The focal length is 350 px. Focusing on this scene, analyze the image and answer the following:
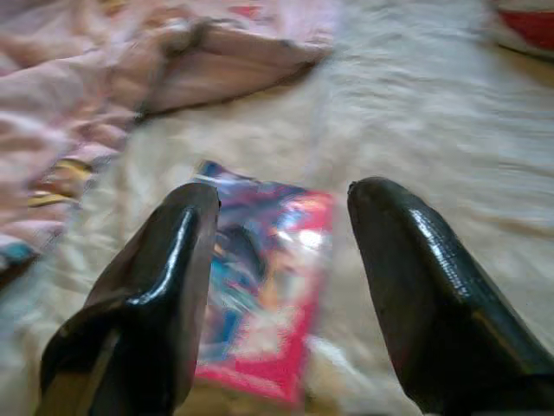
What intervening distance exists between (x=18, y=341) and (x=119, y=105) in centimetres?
27.3

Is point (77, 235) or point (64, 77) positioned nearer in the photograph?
point (77, 235)

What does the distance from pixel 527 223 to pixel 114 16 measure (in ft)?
2.396

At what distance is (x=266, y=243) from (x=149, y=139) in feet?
0.700

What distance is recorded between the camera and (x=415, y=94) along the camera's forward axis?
524 mm

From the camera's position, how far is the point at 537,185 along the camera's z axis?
0.385m

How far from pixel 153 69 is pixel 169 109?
5.3 cm

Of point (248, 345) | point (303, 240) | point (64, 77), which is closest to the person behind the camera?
point (248, 345)

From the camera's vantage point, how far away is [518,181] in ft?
1.273

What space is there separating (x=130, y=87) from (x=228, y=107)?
0.413 ft

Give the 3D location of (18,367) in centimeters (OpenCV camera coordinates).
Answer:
(-17.8, 11.0, 24.2)

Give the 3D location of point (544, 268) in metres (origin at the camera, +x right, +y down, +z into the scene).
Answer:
(0.235, 0.053, 0.304)

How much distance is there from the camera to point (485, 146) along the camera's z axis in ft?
1.430

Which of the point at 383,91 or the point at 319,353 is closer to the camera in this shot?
the point at 319,353

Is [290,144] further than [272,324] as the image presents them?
Yes

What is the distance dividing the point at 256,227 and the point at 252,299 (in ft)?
0.240

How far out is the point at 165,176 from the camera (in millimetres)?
375

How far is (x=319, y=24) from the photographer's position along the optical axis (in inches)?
25.36

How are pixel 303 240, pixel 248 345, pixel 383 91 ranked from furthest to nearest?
pixel 383 91
pixel 303 240
pixel 248 345

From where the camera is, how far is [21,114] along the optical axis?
36.4 cm

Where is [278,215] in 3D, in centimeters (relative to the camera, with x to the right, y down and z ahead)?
(0.2, 0.8, 33.2)

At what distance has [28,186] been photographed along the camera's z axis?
32.9 cm

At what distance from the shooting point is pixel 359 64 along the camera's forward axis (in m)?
0.590
